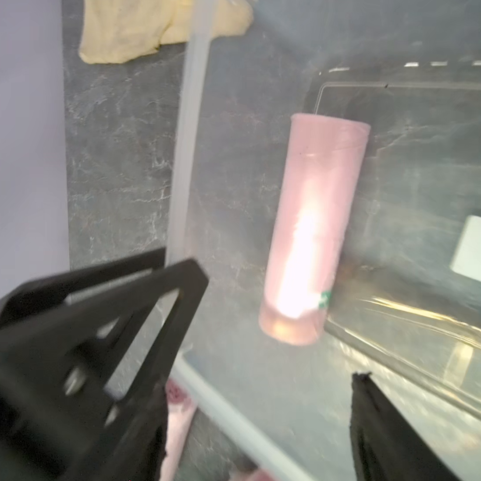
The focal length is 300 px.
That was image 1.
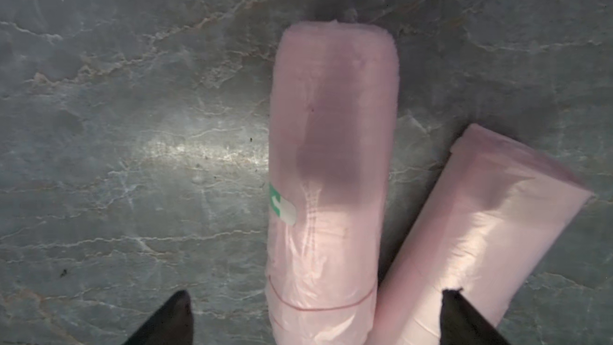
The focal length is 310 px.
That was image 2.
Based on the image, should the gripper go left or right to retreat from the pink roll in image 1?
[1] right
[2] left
2
